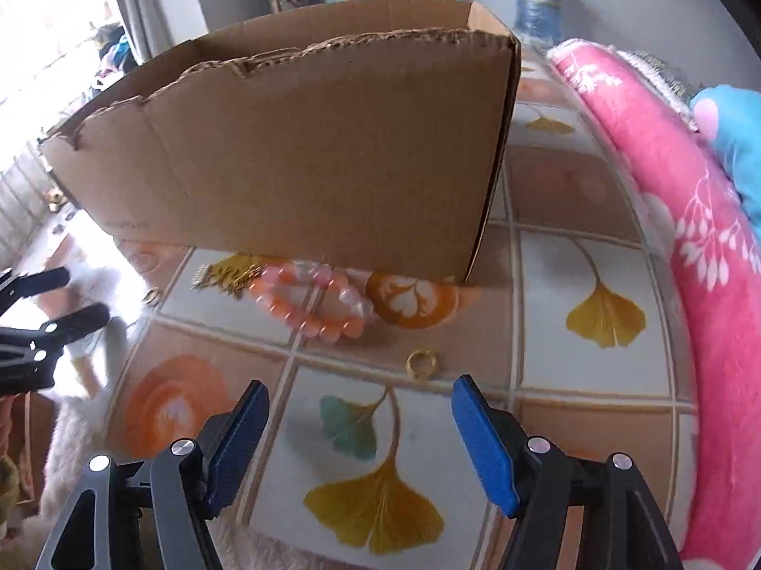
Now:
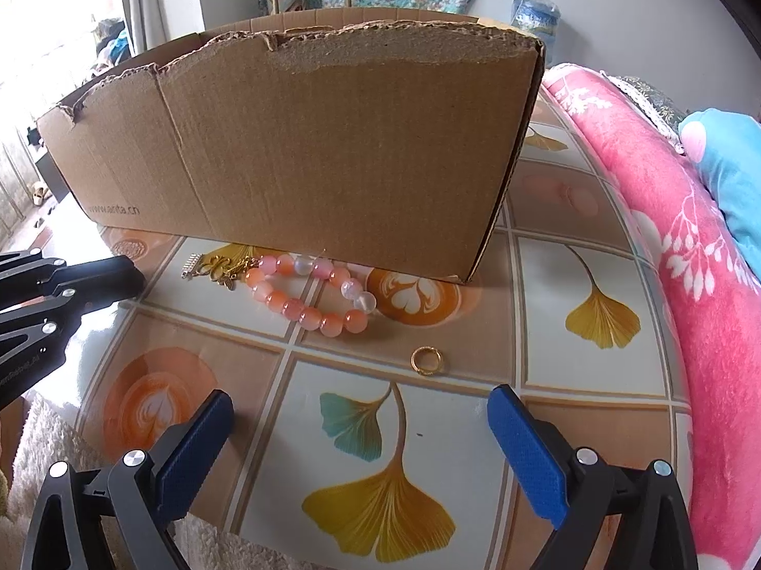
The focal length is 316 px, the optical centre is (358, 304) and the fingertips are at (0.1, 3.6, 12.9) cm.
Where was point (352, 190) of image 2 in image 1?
[341, 199]
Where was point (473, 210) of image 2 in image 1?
[460, 213]
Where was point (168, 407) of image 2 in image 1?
[185, 412]
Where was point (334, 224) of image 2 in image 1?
[329, 231]
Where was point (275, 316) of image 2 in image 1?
[278, 324]
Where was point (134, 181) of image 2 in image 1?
[139, 200]
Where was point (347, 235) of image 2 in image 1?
[343, 242]
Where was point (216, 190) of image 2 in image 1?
[215, 204]
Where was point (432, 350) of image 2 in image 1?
[427, 353]
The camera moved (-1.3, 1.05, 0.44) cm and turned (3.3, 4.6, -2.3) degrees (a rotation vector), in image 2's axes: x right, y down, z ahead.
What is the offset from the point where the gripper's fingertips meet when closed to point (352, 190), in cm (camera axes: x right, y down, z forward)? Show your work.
Same point in image 1: (341, 199)
Lens distortion: small
Without the rotation = (341, 199) rotated by (-3.3, -4.6, 2.3) degrees = (320, 217)
Parallax in x = 320 - 352 = -32 px
Pixels from centre = 320 - 358 = -38 px
Depth = (focal length · move right - pixels from centre · move ahead) / parallax = (316 · (-1.3) - (-38) · 0.44) / (-32) = (-410.8 - (-16.72)) / (-32) = -394.08 / (-32) = 12.3 cm
Right of the camera ≈ -0.2 cm
Down from the camera ≈ -4.7 cm
Offset = (right, down, depth) - fingertips = (-0.2, -4.7, 12.3) - (0.1, 3.6, 12.9) = (-0.3, -8.3, -0.6) cm
Between the fingers? no
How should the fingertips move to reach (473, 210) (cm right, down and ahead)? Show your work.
Same point in image 1: (460, 213)
Lens distortion: small
Without the rotation = (460, 213) rotated by (-3.3, -4.6, 2.3) degrees = (434, 238)
Parallax in x = 434 - 473 = -39 px
Pixels from centre = 434 - 358 = 76 px
Depth = (focal length · move right - pixels from centre · move ahead) / parallax = (316 · (-1.3) - 76 · 0.44) / (-39) = (-410.8 - 33.44) / (-39) = -444.24 / (-39) = 11.4 cm
Right of the camera ≈ 4.5 cm
Down from the camera ≈ -3.7 cm
Offset = (right, down, depth) - fingertips = (4.5, -3.7, 11.4) - (0.1, 3.6, 12.9) = (4.4, -7.3, -1.5) cm
Between the fingers? no
